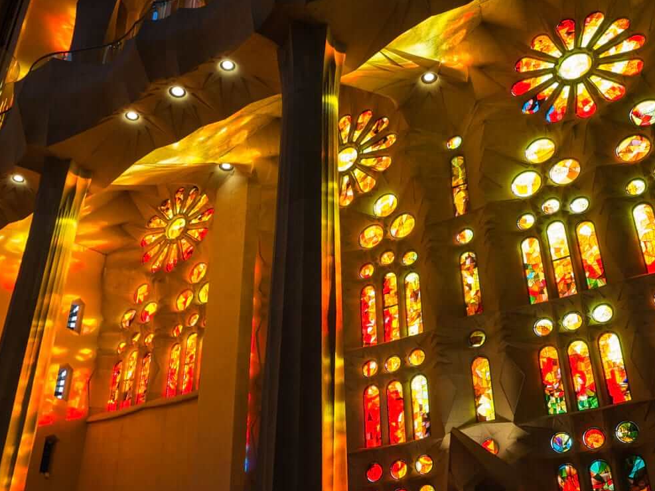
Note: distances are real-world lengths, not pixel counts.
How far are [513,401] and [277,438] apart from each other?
607cm

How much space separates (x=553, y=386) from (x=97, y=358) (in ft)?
38.8

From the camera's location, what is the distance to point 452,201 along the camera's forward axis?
14.8 m

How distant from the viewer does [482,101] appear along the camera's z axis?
48.4 feet

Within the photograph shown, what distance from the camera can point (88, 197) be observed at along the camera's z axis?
17.4 metres

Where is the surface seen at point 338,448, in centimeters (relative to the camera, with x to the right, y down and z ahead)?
(12, 214, 748)

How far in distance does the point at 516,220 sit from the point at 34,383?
9054 mm

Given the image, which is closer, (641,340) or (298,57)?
(298,57)

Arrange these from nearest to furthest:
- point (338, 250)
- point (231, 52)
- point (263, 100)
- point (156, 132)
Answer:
1. point (338, 250)
2. point (231, 52)
3. point (156, 132)
4. point (263, 100)

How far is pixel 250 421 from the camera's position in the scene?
46.2 ft

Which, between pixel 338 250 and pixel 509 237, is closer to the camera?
pixel 338 250

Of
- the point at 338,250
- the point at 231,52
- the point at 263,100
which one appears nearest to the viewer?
the point at 338,250

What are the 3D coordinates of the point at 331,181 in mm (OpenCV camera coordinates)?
(48, -799, 9042)

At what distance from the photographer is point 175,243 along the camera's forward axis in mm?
18641

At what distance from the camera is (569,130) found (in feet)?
45.4

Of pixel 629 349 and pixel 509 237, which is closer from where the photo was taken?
pixel 629 349

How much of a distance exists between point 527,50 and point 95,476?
1355cm

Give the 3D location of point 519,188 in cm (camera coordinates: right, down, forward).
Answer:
(378, -112, 1423)

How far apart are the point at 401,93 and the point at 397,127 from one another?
886 mm

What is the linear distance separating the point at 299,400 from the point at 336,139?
359 centimetres

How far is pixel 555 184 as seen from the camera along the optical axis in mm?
13661

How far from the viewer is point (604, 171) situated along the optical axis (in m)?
13.0

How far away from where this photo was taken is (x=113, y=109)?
38.3ft
